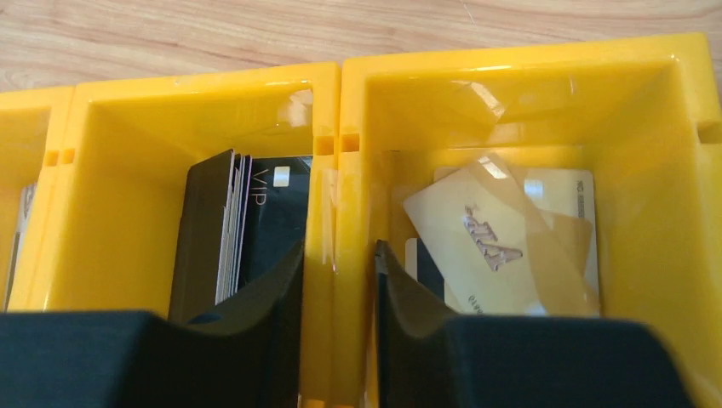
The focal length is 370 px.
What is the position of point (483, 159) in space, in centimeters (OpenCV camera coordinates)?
(6.2, -2.1, 18.1)

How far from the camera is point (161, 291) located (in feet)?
0.606

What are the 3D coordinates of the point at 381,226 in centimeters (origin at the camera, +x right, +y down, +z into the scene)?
(1.0, 1.0, 15.2)

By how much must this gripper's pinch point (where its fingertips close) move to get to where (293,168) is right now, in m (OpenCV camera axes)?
(-0.026, -0.036, 0.035)

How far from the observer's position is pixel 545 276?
163mm

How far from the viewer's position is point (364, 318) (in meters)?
0.116

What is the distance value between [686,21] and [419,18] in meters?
0.137

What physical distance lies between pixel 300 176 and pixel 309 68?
0.062 m

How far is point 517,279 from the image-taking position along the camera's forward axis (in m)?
0.164

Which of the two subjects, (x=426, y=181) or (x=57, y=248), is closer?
(x=57, y=248)

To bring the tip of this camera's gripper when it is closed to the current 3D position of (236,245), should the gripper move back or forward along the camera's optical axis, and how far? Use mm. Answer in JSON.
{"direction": "forward", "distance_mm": 27}

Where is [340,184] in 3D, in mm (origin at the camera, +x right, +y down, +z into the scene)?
(-6, -6, 123)

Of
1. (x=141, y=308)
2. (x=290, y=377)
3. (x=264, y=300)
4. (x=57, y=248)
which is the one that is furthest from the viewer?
(x=141, y=308)

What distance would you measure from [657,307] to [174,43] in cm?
29.9

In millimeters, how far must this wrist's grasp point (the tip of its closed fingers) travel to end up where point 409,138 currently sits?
64

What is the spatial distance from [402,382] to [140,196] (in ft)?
0.519

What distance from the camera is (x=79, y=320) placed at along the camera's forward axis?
0.109 feet

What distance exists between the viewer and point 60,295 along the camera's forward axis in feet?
0.465

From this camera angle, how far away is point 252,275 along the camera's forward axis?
0.574ft

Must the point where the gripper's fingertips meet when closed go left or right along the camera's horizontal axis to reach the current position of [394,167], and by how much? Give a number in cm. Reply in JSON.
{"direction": "right", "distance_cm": 2.5}

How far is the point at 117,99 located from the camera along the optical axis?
0.148m

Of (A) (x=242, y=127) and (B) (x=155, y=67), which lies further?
(B) (x=155, y=67)

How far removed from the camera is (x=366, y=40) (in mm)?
222

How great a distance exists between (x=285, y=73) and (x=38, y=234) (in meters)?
0.117

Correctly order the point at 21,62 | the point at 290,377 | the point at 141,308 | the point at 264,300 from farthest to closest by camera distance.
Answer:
the point at 21,62 > the point at 141,308 > the point at 290,377 > the point at 264,300

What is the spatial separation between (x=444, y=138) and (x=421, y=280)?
0.222ft
